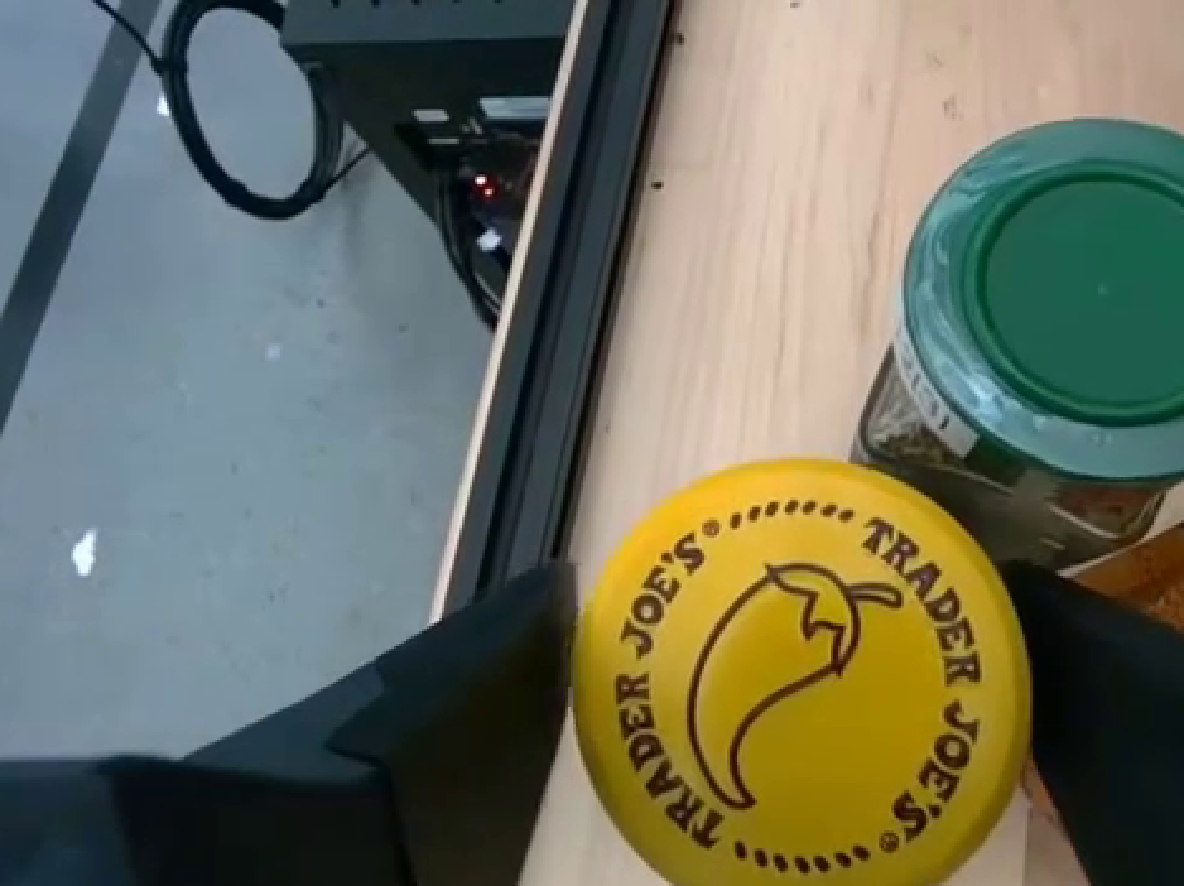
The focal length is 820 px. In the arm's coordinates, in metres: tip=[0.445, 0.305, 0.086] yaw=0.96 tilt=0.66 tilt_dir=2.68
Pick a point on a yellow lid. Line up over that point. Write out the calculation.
Yellow lid: at (801, 665)
Where the gripper would land: (791, 606)
Error right in the picture: about 0.002 m
Error up in the picture: about -0.010 m
Picture right, in the arm's axes = (cos(yaw), sin(yaw)) = (cos(0.96), sin(0.96)) = (0.574, 0.819)
Picture up, in the arm's axes = (-sin(yaw), cos(yaw)) = (-0.819, 0.574)
Move = error right * picture right + error up * picture up = 0.002 * (0.574, 0.819) + (-0.010) * (-0.819, 0.574) = (0.009, -0.004) m
Goal = tip + move = (0.445, 0.305) + (0.009, -0.004) = (0.454, 0.301) m
Distance to move = sqrt(0.009^2 + (-0.004)^2) = 0.010 m
Already lined up (within 0.02 m)? 0.010 < 0.02, so yes
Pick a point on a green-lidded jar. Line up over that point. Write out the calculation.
Green-lidded jar: at (1094, 364)
Where the gripper would land: (791, 606)
Error right in the picture: about 0.035 m
Error up in the picture: about 0.022 m
Picture right, in the arm's axes = (cos(yaw), sin(yaw)) = (cos(0.96), sin(0.96)) = (0.574, 0.819)
Picture up, in the arm's axes = (-sin(yaw), cos(yaw)) = (-0.819, 0.574)
Move = error right * picture right + error up * picture up = 0.035 * (0.574, 0.819) + 0.022 * (-0.819, 0.574) = (0.002, 0.041) m
Goal = tip + move = (0.445, 0.305) + (0.002, 0.041) = (0.447, 0.346) m
Distance to move = sqrt(0.002^2 + 0.041^2) = 0.041 m
Already lined up (within 0.02 m)? 0.041 >= 0.02, so no
